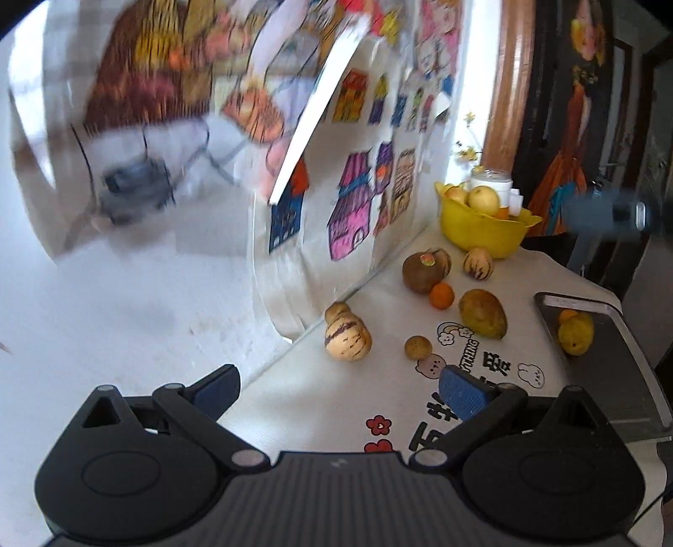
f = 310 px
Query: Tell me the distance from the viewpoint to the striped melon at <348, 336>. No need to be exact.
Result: approx. 0.29 m
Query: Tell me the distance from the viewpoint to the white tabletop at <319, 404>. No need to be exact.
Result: approx. 0.27 m
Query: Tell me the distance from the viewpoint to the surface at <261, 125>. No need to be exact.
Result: approx. 0.18 m
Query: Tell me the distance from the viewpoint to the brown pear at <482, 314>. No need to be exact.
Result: approx. 0.35 m
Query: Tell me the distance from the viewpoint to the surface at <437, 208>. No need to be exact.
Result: approx. 0.65 m
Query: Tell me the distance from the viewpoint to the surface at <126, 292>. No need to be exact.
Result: approx. 0.14 m
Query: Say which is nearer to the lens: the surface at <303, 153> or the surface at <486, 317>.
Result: the surface at <303, 153>
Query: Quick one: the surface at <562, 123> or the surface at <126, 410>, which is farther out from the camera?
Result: the surface at <562, 123>
